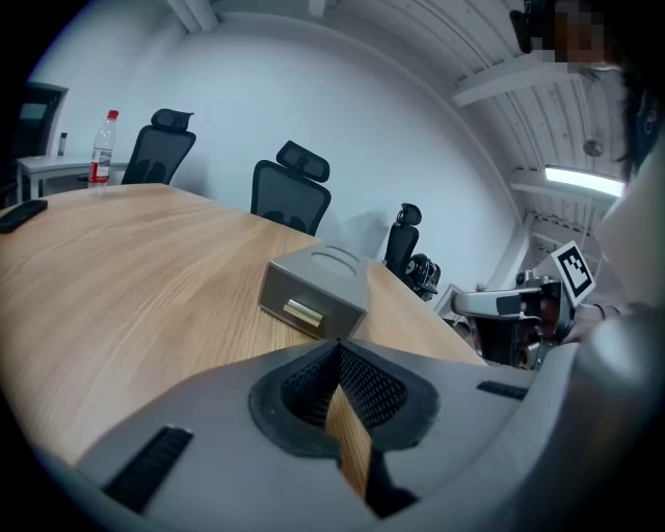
Input: Estimate the distance between the camera and the box. In centimetres, please. A rough figure will do.
Output: In this image, the depth of the box is roughly 16 cm.
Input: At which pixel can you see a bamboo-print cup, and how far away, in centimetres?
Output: This image doesn't seem to have a bamboo-print cup in it.
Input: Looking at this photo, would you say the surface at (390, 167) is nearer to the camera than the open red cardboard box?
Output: I'd need a view that shows the open red cardboard box, and this one doesn't.
